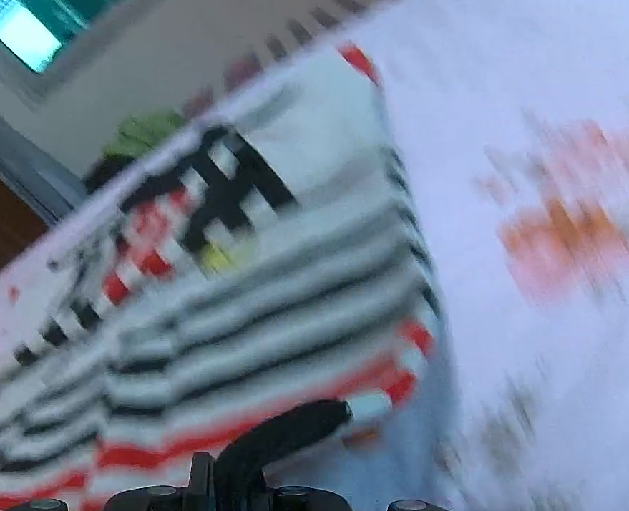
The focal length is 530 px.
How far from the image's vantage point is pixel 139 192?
592mm

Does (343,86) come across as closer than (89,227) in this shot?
Yes

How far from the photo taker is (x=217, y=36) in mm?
1920

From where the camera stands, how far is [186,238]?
42.9 centimetres

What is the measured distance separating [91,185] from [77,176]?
427mm

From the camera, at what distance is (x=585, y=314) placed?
0.652 ft

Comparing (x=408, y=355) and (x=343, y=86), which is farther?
(x=343, y=86)

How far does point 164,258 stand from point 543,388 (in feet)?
1.050

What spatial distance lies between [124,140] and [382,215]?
164.4cm

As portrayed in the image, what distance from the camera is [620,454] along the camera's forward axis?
0.152 m

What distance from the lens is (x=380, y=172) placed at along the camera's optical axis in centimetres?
33.6

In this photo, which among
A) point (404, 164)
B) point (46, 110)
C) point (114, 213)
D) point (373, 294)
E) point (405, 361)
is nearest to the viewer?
point (405, 361)

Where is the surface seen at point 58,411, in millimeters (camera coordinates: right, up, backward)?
(-195, -117, -364)

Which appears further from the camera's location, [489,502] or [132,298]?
[132,298]

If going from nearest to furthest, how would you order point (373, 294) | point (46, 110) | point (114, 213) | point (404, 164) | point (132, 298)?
point (373, 294), point (404, 164), point (132, 298), point (114, 213), point (46, 110)

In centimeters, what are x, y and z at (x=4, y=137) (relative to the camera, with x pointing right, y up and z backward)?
(-121.7, 52.0, -186.7)

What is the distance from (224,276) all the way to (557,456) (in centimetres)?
25.2

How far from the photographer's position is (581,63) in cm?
31.2

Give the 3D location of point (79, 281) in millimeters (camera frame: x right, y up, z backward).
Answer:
(-239, -23, -508)

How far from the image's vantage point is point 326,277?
0.299 m

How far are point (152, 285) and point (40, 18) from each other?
6.963ft

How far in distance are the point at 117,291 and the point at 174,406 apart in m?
0.172

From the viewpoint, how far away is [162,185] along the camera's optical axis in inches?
22.07
